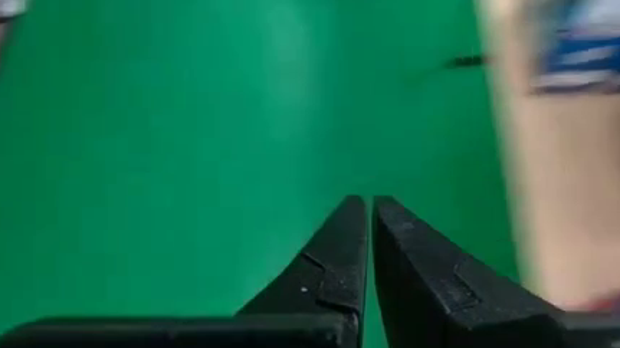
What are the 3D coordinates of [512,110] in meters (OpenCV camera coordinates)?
(0.135, -0.043, 0.303)

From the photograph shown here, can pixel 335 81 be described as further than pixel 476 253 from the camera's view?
Yes

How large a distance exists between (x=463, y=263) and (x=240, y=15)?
53.0 centimetres

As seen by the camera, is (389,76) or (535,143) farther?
(389,76)

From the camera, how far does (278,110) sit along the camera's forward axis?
494mm

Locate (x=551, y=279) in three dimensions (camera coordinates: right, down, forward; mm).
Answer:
(137, 60, 262)

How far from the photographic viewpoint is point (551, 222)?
27.4 centimetres

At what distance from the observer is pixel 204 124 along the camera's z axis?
0.499 m

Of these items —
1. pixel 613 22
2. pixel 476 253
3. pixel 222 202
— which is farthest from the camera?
pixel 222 202

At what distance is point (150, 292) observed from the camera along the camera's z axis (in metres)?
0.437

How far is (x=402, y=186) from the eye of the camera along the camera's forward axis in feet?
1.468

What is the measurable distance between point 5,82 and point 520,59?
0.556 metres

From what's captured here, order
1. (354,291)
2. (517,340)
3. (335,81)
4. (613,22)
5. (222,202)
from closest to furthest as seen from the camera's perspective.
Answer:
(517,340) < (354,291) < (613,22) < (222,202) < (335,81)

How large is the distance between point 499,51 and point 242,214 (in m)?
0.271

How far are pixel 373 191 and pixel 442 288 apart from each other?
0.385m

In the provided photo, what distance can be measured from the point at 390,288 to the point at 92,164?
475mm

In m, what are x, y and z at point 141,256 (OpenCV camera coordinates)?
(-0.157, 0.077, 0.451)

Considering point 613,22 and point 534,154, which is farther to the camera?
point 534,154

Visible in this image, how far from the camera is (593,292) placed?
25.7 cm

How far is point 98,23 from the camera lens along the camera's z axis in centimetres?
57.2

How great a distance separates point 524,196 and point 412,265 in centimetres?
23.9

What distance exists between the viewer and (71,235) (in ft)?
1.536

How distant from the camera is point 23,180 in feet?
1.635
